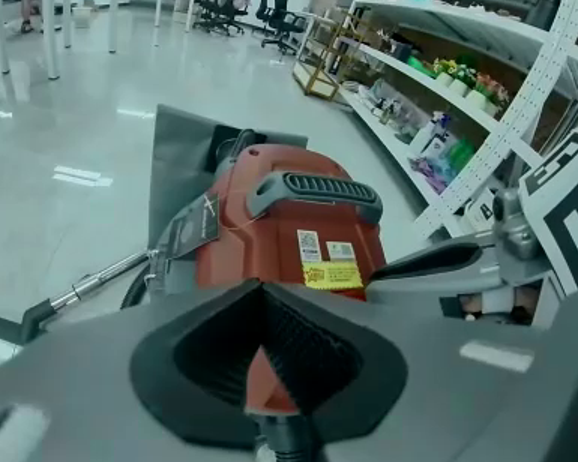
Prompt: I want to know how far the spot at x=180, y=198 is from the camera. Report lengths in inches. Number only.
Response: 14.4

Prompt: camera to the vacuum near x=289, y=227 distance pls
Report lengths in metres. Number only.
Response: 0.211

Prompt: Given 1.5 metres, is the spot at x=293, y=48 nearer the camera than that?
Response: no

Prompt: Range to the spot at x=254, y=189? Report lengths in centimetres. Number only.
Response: 20.3

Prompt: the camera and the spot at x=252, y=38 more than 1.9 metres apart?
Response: yes

